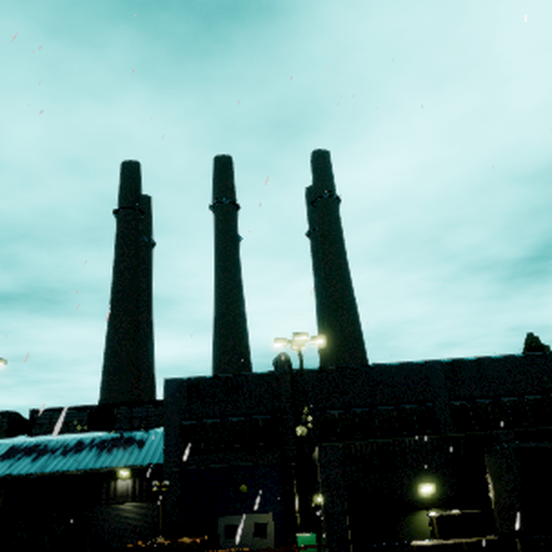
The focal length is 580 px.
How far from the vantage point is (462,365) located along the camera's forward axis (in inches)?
1463

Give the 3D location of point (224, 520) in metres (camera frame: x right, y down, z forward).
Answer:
(-2.93, 13.04, 33.93)

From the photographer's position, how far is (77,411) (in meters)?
45.7

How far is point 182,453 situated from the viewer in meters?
34.9

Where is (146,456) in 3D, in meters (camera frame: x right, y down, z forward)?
(-8.05, 10.70, 37.23)

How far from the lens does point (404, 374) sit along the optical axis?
3686cm

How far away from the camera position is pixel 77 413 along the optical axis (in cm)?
4570

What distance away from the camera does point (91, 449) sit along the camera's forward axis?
129 ft

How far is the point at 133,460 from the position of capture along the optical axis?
120ft

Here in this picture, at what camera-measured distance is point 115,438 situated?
41.3m

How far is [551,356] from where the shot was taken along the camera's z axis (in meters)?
37.5
